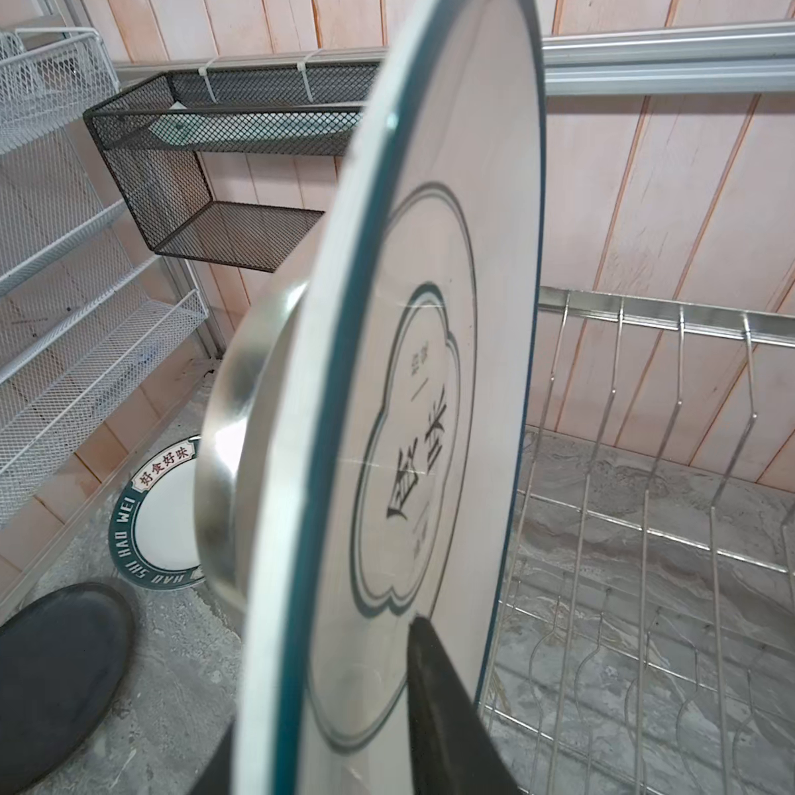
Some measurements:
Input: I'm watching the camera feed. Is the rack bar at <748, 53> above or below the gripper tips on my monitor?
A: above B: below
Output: A
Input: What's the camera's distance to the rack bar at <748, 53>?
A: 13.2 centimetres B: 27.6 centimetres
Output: B
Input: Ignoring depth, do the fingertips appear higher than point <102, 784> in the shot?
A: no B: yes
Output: B
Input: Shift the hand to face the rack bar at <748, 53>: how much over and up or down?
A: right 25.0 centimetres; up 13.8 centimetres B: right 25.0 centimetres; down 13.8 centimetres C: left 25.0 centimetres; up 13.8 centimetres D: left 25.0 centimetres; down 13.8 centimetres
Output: A
